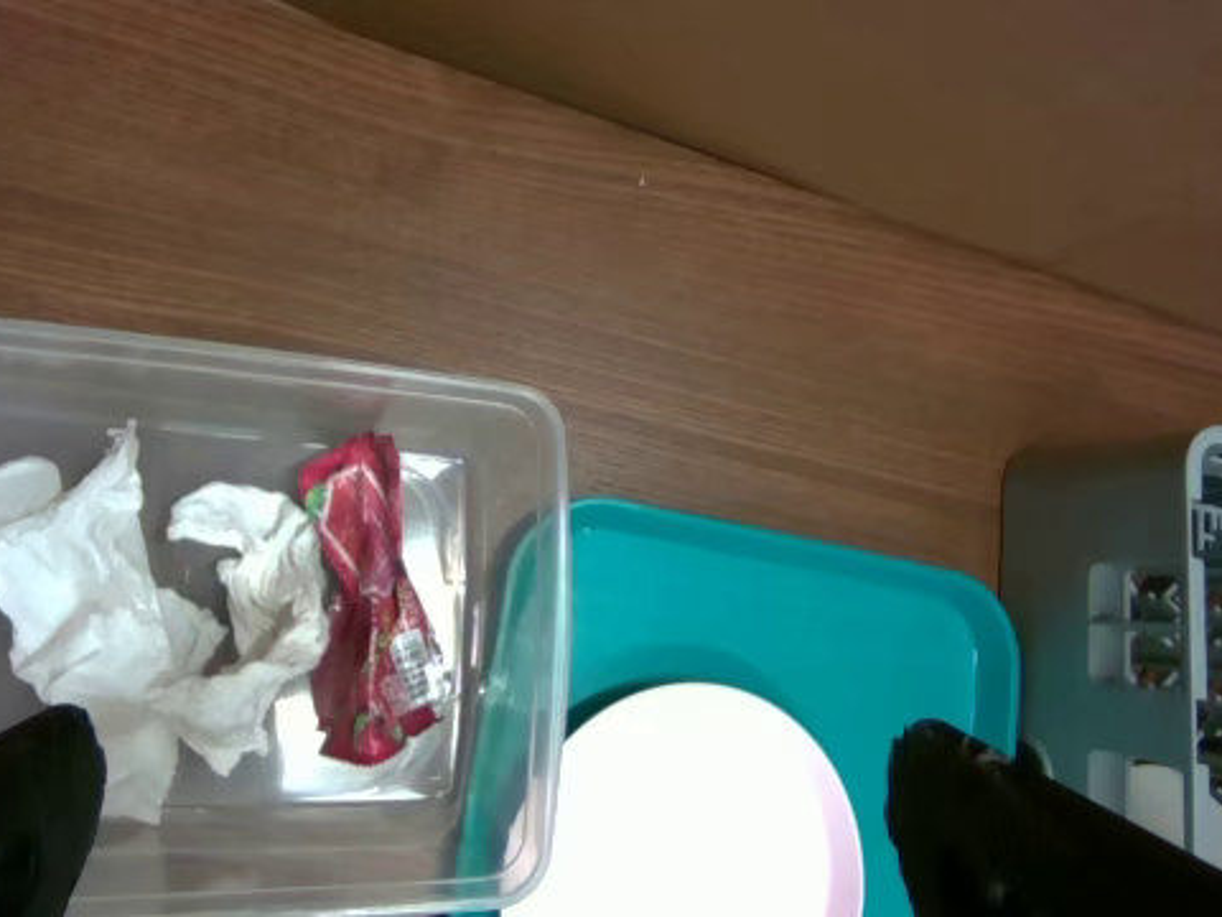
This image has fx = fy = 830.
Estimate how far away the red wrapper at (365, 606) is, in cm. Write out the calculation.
Physical size ≈ 13.0 cm
Opposite edges: (340, 446), (390, 755)
Apparent size = √((390 - 340)² + (755 - 446)²) = 313 px
Distance from the camera = focal length × physical size / apparent size = 830 × 13.0 / 313 = 34.5 cm
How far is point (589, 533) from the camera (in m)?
0.420
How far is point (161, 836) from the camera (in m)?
0.340
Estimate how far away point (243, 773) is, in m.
0.351
